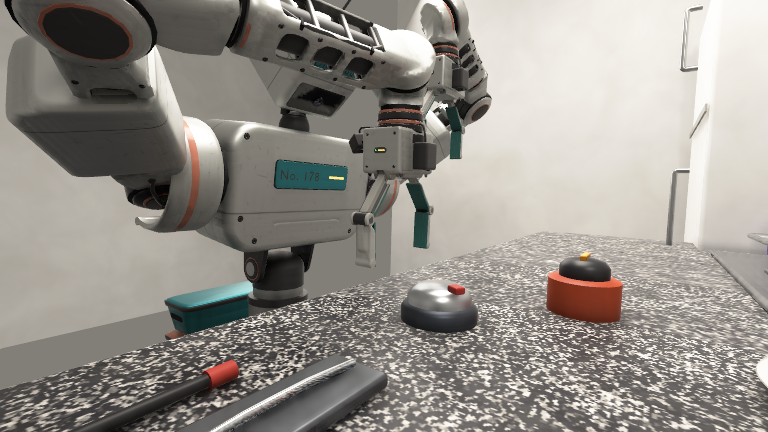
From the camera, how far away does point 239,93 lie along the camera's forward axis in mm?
3757

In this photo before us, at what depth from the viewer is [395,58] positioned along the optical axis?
451 millimetres

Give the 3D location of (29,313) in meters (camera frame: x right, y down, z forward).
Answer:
(-2.465, 0.678, 2.578)

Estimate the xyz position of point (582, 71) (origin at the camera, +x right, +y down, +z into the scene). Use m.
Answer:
(1.259, -0.916, 2.352)

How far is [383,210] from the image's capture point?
1.047 metres

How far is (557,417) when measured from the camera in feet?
1.001

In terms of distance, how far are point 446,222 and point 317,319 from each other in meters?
2.507

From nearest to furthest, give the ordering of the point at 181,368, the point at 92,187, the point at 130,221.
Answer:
the point at 181,368
the point at 92,187
the point at 130,221

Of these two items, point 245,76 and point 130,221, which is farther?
point 245,76

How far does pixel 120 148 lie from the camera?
452mm

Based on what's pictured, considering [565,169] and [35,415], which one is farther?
[565,169]

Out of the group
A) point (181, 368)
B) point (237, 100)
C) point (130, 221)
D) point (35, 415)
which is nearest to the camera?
point (35, 415)

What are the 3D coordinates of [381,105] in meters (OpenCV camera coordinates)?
(-0.003, -0.151, 0.507)

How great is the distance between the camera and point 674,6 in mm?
2073

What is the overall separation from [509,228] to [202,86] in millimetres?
3001

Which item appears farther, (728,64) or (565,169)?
(565,169)

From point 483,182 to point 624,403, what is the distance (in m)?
2.525

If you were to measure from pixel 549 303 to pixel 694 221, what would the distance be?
1.403m

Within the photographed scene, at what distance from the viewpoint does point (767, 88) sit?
1.241 meters

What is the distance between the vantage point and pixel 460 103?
1000 millimetres

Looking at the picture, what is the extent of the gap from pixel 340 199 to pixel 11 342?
3.042 metres

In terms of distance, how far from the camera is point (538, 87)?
251.0 cm

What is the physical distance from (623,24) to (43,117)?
2.762m
